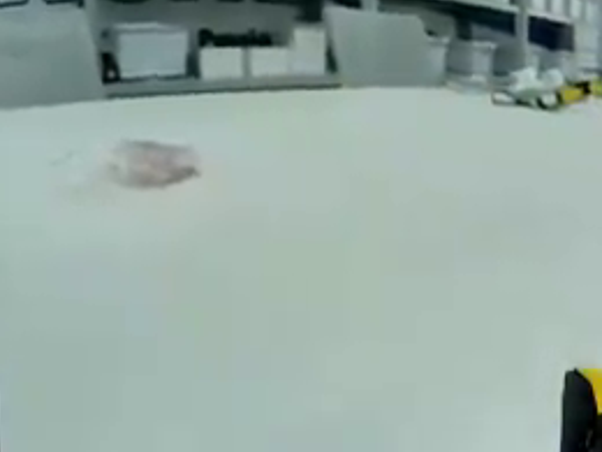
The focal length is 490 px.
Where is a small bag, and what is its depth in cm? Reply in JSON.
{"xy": [149, 161], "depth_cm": 41.8}
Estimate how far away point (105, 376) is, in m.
0.158
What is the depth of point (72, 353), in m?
0.171
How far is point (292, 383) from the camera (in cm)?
16.0
